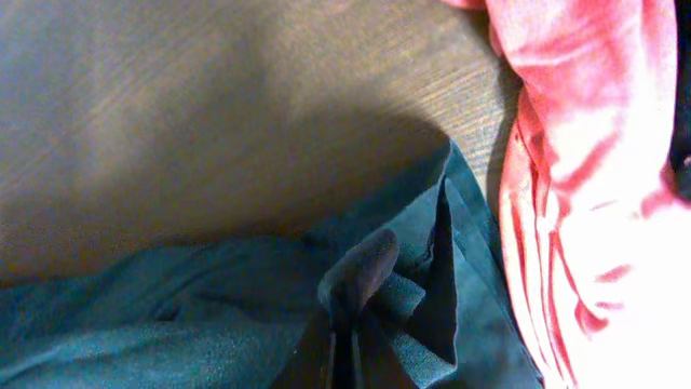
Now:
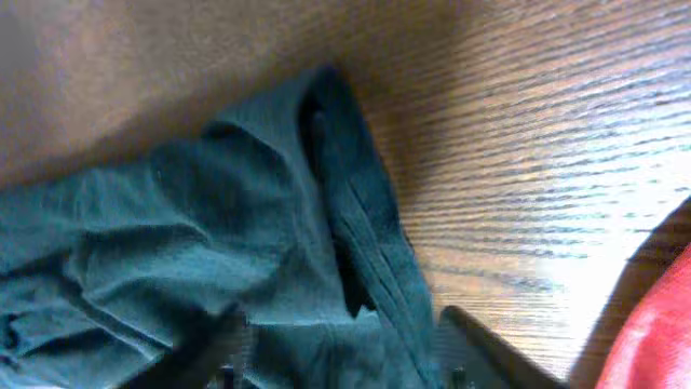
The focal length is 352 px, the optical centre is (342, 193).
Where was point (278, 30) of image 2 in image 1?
[301, 90]
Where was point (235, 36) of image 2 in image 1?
[277, 96]
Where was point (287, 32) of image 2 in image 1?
[306, 90]
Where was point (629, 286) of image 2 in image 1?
[496, 186]
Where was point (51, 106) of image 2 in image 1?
[141, 160]
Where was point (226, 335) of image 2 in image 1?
on the gripper
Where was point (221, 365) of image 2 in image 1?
on the gripper
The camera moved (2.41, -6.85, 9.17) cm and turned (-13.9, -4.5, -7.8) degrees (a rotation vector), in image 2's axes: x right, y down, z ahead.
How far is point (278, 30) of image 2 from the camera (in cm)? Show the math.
Match in image 1: (301, 90)
Lens distortion: small
Without the rotation = (301, 90) rotated by (13.9, 4.5, 7.8) degrees = (348, -14)
Disparity in x = 348 - 278 = 70 px
Pixels from centre = 348 - 342 = 6 px
Depth = (focal length × move right - pixels from centre × move ahead) / disparity = (352 × 2.41 - 6 × 9.17) / 70 = (848.32 - 55.02) / 70 = 793.3 / 70 = 11.3 cm
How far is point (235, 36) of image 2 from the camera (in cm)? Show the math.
Match in image 1: (277, 96)
Lens distortion: small
Without the rotation = (277, 96) rotated by (13.9, 4.5, 7.8) degrees = (321, -10)
Disparity in x = 321 - 235 = 86 px
Pixels from centre = 321 - 342 = -21 px
Depth = (focal length × move right - pixels from centre × move ahead) / disparity = (352 × 2.41 - (-21) × 9.17) / 86 = (848.32 - (-192.57)) / 86 = 1040.89 / 86 = 12.1 cm
